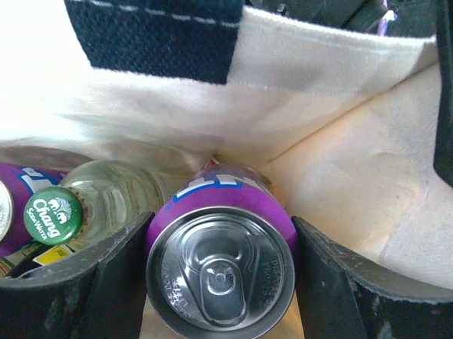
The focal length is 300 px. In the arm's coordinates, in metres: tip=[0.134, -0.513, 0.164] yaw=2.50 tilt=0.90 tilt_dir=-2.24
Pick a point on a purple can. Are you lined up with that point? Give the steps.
Purple can: at (220, 274)
Where the gripper would land if lowered vertically: (229, 222)
Error right in the image ≈ -0.004 m
Error up in the image ≈ -0.014 m
Image right, in the arm's axes = (cos(yaw), sin(yaw)) = (cos(2.50), sin(2.50)) = (-0.801, 0.598)
Image up, in the arm's axes = (-sin(yaw), cos(yaw)) = (-0.598, -0.801)
Move = error right · image right + error up · image up = -0.004 · (-0.801, 0.598) + (-0.014) · (-0.598, -0.801) = (0.012, 0.009) m
Target = tip + move = (0.134, -0.513) + (0.012, 0.009) = (0.146, -0.504) m
Distance to move = √(0.012² + 0.009²) = 0.015 m
Lined up (within 0.02 m)? 0.015 < 0.02, so yes
